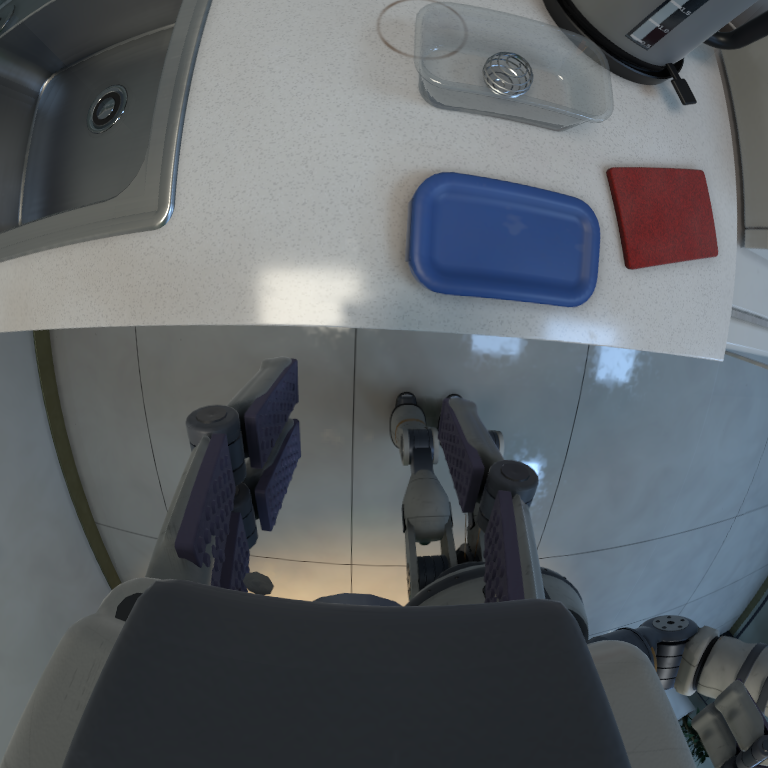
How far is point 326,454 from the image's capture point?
4.409ft

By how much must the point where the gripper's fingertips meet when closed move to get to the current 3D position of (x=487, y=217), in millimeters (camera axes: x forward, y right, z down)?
(129, 86, -149)

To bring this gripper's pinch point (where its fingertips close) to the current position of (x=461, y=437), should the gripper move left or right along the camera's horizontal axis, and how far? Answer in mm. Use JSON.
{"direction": "right", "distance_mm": 31}

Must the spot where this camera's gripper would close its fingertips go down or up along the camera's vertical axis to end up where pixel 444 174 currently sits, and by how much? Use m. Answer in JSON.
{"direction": "up", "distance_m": 0.177}

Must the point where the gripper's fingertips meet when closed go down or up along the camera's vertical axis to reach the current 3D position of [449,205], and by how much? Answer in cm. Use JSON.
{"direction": "up", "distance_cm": 15.5}

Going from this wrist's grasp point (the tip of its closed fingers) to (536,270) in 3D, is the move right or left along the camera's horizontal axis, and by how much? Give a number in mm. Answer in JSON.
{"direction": "right", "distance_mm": 131}

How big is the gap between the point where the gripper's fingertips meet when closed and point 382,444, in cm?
122.1

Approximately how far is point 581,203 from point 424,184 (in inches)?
5.44

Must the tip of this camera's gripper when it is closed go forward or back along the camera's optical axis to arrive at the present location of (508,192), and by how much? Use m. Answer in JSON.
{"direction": "forward", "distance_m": 0.120}

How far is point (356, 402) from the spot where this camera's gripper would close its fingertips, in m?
1.16

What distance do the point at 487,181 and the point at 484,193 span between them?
0.034 ft

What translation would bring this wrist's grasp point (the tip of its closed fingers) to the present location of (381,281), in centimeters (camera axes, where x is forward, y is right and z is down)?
(16.1, 0.4, -10.2)

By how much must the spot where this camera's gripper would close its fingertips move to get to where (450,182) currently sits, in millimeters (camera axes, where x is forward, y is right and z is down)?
(115, 56, -171)

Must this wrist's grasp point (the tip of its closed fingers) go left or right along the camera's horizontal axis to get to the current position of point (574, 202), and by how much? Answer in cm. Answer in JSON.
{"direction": "right", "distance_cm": 16.6}

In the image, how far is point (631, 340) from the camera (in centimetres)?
31.0

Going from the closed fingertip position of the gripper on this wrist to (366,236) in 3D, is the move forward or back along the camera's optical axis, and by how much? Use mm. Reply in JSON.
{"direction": "forward", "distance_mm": 150}

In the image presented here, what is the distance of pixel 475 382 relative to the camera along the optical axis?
4.179 feet

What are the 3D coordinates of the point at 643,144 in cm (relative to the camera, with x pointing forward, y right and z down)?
(25.0, 26.2, -24.2)

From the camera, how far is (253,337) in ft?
3.97
